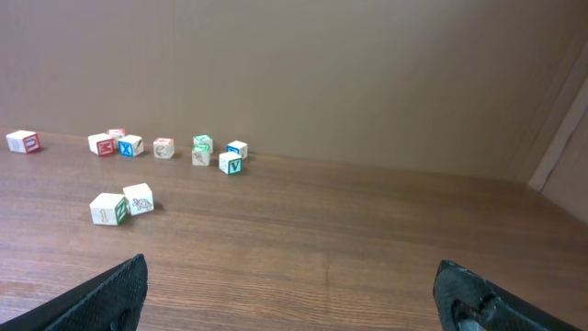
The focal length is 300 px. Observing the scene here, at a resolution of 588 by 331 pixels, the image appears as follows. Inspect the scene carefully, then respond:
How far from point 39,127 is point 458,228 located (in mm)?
824

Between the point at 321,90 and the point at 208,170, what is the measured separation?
0.860 ft

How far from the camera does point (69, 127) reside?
0.617m

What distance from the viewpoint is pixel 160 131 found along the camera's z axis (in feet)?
2.034

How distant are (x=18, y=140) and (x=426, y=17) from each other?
0.742m

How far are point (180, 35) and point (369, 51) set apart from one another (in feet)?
1.134

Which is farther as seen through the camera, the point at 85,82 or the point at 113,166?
the point at 85,82

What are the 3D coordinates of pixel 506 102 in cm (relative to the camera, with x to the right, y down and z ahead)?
(42.4, -12.2, 58.1)

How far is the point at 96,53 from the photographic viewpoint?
0.553 m

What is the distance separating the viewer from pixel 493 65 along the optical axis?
55.1 centimetres

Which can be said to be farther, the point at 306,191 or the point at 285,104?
the point at 285,104

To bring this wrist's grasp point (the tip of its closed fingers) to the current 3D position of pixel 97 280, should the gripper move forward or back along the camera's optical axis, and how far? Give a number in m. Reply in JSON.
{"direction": "back", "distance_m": 0.020}

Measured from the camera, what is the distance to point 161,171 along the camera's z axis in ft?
1.712

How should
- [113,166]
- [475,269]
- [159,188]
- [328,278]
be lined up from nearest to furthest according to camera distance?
[328,278] → [475,269] → [159,188] → [113,166]

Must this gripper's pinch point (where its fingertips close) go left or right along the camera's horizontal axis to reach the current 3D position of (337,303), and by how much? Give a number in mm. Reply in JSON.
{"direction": "right", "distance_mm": 49}

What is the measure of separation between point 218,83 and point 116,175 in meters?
0.245

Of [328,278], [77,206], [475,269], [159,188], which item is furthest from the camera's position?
[159,188]

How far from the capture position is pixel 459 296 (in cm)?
8.1

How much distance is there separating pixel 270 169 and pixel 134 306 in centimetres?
48.9

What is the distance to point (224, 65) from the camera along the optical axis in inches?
22.06

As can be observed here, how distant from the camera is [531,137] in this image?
61.2 cm

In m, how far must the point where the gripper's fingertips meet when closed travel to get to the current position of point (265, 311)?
0.232

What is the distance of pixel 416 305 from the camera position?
0.322 m

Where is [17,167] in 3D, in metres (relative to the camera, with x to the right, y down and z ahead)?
(-0.447, 0.005, 0.483)

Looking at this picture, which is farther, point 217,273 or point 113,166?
point 113,166

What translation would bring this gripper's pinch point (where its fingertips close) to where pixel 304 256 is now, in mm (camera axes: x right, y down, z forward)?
(17, 79, 279)

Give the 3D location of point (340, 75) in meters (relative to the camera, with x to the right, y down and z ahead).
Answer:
(0.093, -0.168, 0.564)
